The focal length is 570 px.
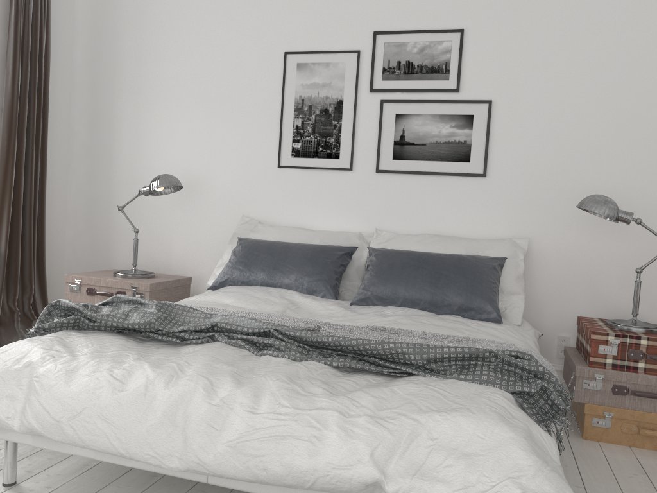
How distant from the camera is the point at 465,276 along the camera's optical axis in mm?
3120

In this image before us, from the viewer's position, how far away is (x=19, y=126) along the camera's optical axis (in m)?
3.94

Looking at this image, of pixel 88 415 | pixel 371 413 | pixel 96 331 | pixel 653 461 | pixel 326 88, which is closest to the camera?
pixel 371 413

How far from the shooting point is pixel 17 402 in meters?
1.85

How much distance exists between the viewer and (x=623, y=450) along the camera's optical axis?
2.76m

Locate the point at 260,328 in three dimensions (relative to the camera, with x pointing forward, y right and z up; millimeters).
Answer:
(2137, -254, -307)

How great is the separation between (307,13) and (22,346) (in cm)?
292

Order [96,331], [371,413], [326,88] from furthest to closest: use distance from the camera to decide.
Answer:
[326,88] > [96,331] > [371,413]

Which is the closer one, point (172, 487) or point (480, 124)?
point (172, 487)

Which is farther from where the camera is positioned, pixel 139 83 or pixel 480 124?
pixel 139 83

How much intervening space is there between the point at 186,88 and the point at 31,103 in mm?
1073

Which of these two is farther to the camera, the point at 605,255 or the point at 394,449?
the point at 605,255

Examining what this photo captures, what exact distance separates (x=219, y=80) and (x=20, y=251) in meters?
1.88

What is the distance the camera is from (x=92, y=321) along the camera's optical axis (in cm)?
226

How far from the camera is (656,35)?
336cm

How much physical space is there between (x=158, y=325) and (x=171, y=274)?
2184mm

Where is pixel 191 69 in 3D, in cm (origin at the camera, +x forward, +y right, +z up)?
(422, -102, 132)

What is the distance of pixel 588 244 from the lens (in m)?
3.50

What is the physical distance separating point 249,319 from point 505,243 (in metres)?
1.86

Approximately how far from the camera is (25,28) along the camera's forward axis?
3.93 metres

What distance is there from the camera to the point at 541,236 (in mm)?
3571

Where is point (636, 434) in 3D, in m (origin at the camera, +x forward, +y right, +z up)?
(2.81, 1.52, -0.93)

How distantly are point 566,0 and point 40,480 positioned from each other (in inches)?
147
